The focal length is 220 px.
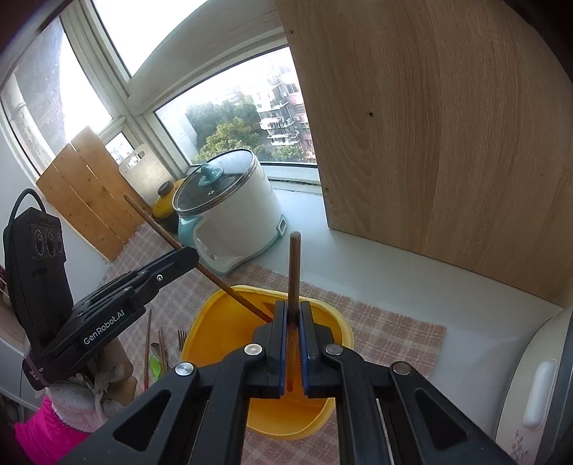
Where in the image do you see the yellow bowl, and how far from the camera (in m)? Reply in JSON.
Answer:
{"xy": [211, 322], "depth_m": 0.206}

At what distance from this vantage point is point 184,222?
311 mm

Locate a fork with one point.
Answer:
(182,338)

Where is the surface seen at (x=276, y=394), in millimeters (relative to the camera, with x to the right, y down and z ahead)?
(-4, 51, 65)

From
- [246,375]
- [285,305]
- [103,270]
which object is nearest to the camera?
[246,375]

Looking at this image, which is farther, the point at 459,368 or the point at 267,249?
the point at 267,249

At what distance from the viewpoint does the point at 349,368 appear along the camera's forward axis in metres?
0.067

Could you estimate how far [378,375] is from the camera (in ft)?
0.217

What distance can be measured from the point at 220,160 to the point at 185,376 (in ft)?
1.307

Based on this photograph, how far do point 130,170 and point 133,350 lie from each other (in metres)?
0.601

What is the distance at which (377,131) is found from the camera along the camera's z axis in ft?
0.716

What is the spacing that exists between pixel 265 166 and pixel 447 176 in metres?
0.468

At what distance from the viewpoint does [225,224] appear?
0.330 m

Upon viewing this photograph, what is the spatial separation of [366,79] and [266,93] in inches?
10.91

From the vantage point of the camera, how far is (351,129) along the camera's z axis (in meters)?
0.237

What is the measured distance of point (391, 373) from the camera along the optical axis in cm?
6.3

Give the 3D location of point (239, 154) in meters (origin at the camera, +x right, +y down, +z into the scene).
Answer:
(-0.091, -0.173, 0.370)

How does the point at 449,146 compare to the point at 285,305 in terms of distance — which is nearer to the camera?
the point at 285,305

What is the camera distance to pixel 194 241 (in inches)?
12.17
